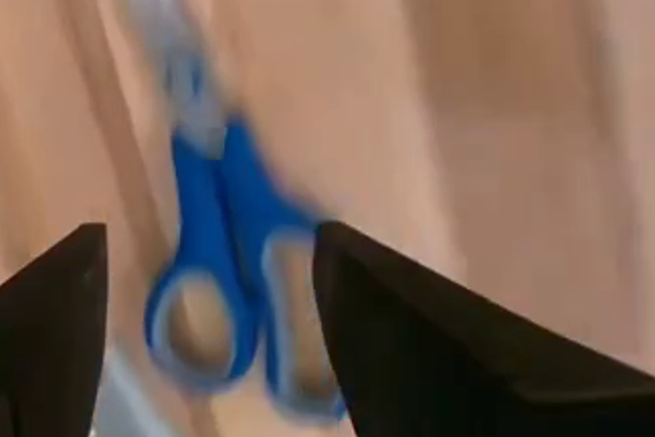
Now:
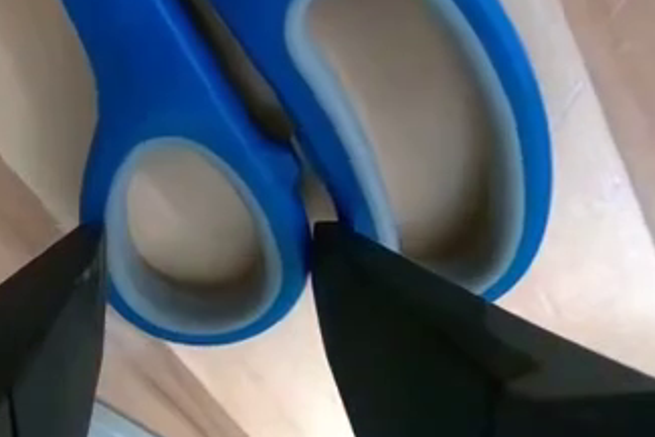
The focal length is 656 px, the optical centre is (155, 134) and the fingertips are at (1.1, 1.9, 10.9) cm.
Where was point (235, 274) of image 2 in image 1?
[214, 354]
